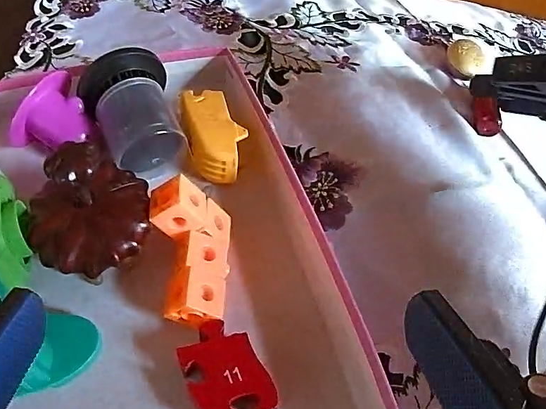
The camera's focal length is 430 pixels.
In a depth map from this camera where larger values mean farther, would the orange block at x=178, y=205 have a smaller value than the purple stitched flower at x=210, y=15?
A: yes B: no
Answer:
A
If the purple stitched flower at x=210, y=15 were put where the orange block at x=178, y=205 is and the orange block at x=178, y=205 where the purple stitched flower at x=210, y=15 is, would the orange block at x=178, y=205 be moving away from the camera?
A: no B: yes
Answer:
B
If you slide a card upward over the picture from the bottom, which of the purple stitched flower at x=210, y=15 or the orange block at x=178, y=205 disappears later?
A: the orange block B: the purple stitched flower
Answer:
B
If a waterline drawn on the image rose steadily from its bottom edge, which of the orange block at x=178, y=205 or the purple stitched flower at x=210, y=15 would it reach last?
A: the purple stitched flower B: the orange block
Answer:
A
